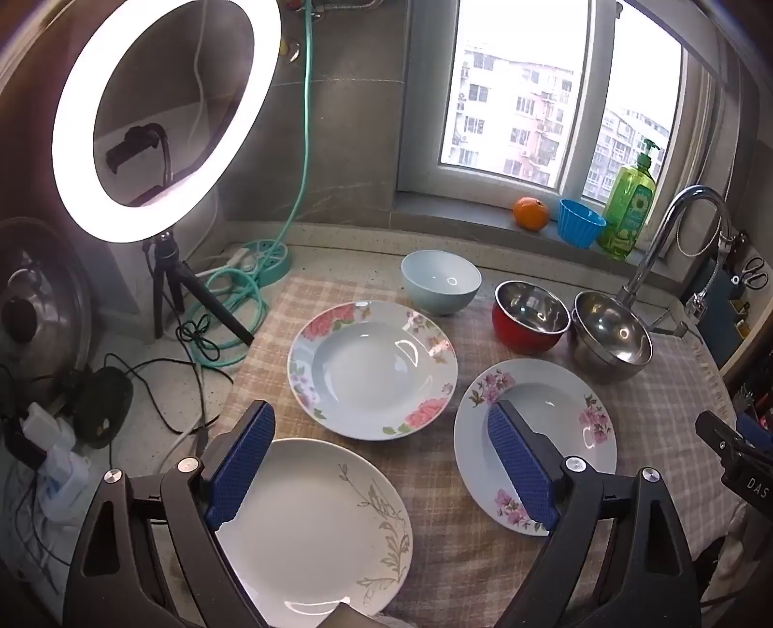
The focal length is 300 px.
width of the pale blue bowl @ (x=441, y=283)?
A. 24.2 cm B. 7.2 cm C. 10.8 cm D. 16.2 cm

C.

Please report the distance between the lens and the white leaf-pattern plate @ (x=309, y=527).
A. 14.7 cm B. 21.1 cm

B.

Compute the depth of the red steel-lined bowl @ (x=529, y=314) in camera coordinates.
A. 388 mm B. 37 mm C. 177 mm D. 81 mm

A.

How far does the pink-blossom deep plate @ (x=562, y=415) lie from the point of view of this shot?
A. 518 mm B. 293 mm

B.

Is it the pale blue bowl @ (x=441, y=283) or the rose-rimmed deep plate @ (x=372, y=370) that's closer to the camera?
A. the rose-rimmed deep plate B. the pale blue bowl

A.

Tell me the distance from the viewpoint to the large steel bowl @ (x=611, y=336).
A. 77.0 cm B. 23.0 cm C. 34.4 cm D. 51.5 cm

C.

